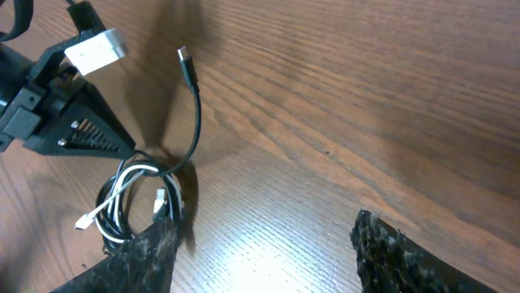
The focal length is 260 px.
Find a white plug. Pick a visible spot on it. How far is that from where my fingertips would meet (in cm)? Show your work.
Where the fingertips would meet: pixel (256, 242), depth ~ 9.5 cm
White plug: pixel (100, 50), depth ~ 21.6 cm
Ahead = object depth - fingertip depth = 21.6 - 9.5 = 12.1 cm
Right of the fingertips ~ -13.0 cm
Down from the fingertips ~ -11.3 cm
Straight-line distance = sqrt(ahead**2 + right**2 + down**2) = sqrt(12.1**2 + (-13.0)**2 + (-11.3)**2) = 21.0 cm
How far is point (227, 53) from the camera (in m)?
0.29
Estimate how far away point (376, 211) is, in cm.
20.0
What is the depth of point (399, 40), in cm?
21.8
